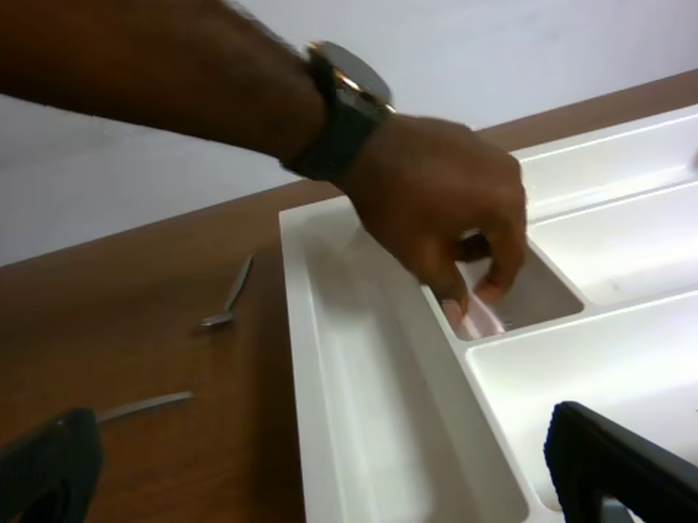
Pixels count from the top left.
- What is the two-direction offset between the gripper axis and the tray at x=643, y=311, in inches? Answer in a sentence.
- It's 7.0 inches right and 2.7 inches down in the gripper's frame.
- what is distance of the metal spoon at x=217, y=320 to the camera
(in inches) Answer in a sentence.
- I'd say 16.2 inches.
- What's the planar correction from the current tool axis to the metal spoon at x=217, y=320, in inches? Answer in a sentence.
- You'd move 3.8 inches left and 6.1 inches down.
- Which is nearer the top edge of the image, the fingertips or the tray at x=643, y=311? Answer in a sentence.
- The tray at x=643, y=311 is nearer the top of the image than the fingertips.
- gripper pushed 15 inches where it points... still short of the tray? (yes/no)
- No
